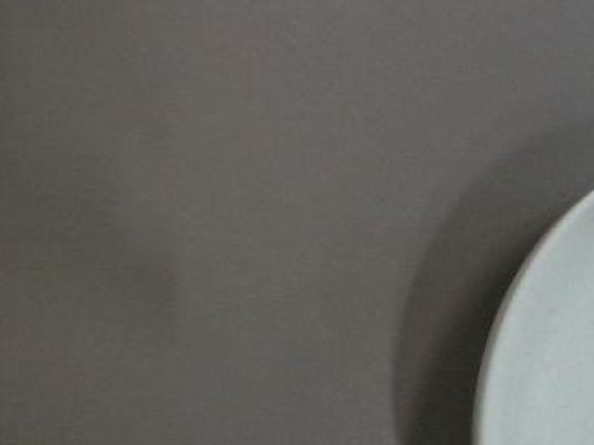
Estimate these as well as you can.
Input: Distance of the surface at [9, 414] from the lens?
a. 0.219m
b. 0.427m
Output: a
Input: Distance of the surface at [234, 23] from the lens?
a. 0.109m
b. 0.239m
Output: b
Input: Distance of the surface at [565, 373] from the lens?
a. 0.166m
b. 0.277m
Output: b
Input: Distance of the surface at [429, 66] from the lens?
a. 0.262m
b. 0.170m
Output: a
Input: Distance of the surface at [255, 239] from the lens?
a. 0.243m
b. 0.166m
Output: a
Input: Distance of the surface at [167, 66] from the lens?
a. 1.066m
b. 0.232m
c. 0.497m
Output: b
